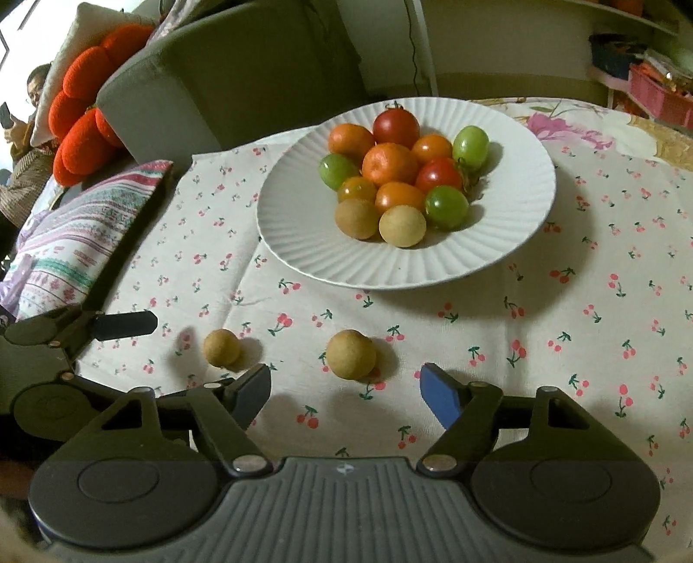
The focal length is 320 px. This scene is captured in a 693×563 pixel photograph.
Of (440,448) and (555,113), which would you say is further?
(555,113)

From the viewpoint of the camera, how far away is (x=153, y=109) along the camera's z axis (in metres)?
0.320

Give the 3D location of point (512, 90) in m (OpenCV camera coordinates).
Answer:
(0.619, -0.755, 0.890)

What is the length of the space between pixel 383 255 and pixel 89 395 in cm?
17.7

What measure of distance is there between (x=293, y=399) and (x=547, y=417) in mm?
143

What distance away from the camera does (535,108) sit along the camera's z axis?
0.887 ft

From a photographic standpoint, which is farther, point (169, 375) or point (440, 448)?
point (169, 375)

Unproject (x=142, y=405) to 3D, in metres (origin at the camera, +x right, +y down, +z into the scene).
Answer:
(-0.055, 0.030, 0.071)

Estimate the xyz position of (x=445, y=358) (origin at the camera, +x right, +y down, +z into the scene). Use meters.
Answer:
(0.055, 0.035, 0.166)

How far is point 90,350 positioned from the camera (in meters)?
0.263

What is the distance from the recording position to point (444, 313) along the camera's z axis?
0.182 metres

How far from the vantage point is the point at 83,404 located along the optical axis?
0.102 m

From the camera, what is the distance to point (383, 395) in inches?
6.54

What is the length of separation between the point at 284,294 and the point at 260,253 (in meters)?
0.051

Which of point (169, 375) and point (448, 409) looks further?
point (169, 375)

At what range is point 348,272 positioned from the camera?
173mm

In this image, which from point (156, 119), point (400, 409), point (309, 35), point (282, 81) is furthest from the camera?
point (309, 35)

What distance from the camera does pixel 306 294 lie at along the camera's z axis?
0.218m

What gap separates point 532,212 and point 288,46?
558mm

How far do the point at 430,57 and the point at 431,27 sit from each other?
0.391m

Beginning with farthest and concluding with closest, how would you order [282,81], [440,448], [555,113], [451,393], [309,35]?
[309,35] > [282,81] > [555,113] > [451,393] > [440,448]

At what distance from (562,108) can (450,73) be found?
34.67 inches

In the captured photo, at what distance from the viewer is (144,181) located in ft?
1.169
